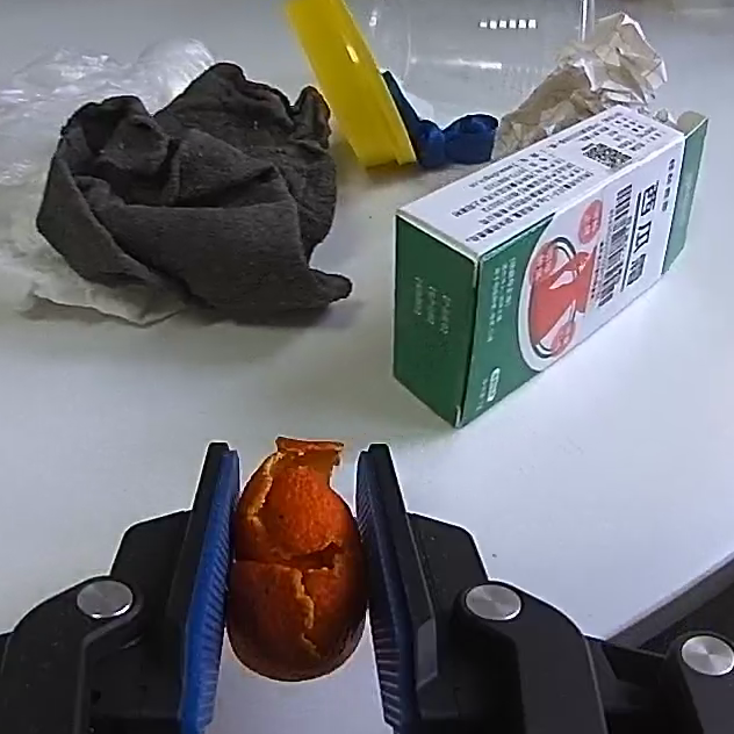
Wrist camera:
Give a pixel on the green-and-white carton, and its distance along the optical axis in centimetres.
(542, 265), 15.7 cm
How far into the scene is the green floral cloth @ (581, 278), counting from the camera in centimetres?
Not found.
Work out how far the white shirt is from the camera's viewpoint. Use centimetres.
Not found.
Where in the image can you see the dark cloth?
(194, 195)
